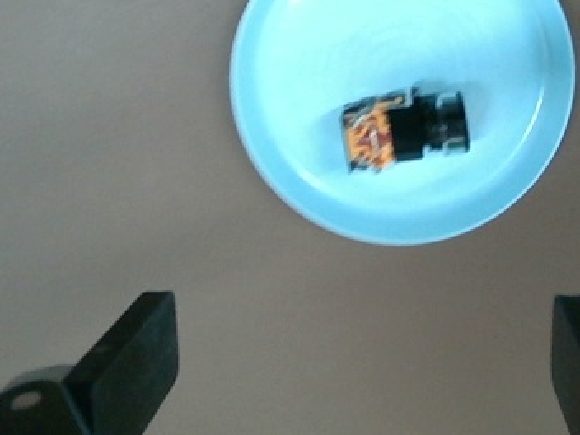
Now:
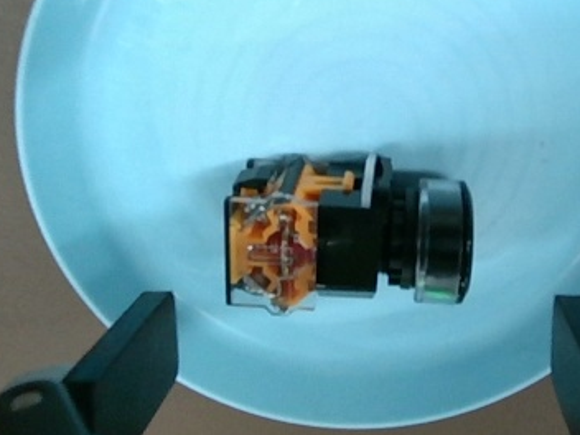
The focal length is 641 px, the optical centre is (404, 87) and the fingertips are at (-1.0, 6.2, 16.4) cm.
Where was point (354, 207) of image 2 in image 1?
[404, 107]
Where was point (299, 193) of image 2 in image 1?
[375, 109]
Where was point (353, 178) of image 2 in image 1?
[401, 98]
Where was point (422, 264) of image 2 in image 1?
[443, 134]
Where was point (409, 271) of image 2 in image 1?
[438, 137]
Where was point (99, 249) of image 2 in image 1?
[277, 165]
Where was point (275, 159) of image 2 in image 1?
[359, 101]
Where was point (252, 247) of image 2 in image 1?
[357, 141]
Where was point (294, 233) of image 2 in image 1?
[377, 128]
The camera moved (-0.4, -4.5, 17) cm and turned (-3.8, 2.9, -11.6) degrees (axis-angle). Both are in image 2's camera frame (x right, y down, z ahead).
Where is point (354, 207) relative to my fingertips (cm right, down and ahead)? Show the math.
In image 1: (404, 107)
Lens distortion: small
With the camera's turn undone = (404, 107) rotated by (3.8, -2.9, 11.6) degrees = (372, 61)
Parallax in y = 61 - 207 = -146 px
Pixels from centre = 61 - 87 = -26 px
Depth = (focal length * move down - pixels from centre * move ahead) / parallax = (641 * (-4.5) - (-26) * 17) / (-146) = (-2884.5 - (-442)) / (-146) = -2442.5 / (-146) = 16.7 cm
Right of the camera = (x - centre x) * depth / focal length = (354 - 404) * 16.7 / 641 = -1.3 cm
Down from the camera = (y - centre y) * depth / focal length = (207 - 87) * 16.7 / 641 = 3.1 cm
From the fingertips = (right, down, depth) - fingertips = (-1.3, 3.1, 16.7) - (-1.0, 6.2, 16.4) = (-0.3, -3.1, 0.3) cm
Would closing now pinch that exact spot? no
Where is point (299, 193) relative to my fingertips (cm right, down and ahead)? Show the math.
In image 1: (375, 109)
Lens distortion: small
With the camera's turn undone = (375, 109) rotated by (3.8, -2.9, 11.6) degrees = (343, 57)
Parallax in y = 57 - 193 = -136 px
Pixels from centre = 57 - 87 = -30 px
Depth = (focal length * move down - pixels from centre * move ahead) / parallax = (641 * (-4.5) - (-30) * 17) / (-136) = (-2884.5 - (-510)) / (-136) = -2374.5 / (-136) = 17.5 cm
Right of the camera = (x - centre x) * depth / focal length = (299 - 404) * 17.5 / 641 = -2.9 cm
Down from the camera = (y - centre y) * depth / focal length = (193 - 87) * 17.5 / 641 = 2.9 cm
From the fingertips = (right, down, depth) - fingertips = (-2.9, 2.9, 17.5) - (-1.0, 6.2, 16.4) = (-1.9, -3.3, 1.1) cm
Would closing now pinch that exact spot? no
